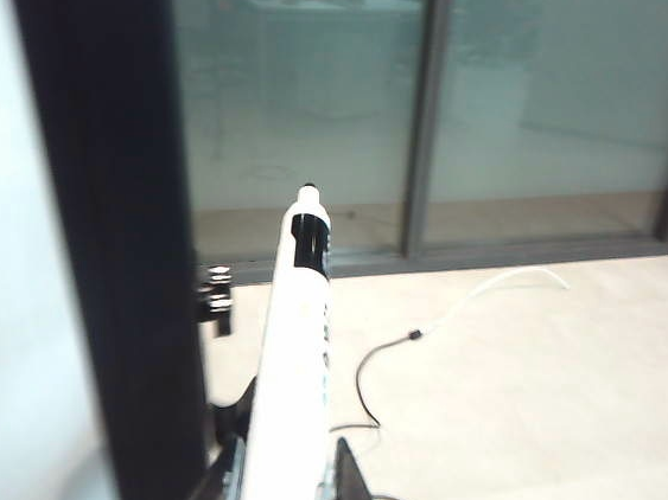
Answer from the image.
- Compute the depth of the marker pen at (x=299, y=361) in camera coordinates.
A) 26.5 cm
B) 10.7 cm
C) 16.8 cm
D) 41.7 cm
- B
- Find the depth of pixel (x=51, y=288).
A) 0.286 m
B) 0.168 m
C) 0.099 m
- B
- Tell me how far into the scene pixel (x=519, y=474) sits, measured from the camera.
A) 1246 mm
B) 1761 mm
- A
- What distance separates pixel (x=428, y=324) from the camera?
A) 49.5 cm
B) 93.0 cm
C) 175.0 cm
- C
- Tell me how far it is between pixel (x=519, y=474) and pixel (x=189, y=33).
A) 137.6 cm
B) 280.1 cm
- A
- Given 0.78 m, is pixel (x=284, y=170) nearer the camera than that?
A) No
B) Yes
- A
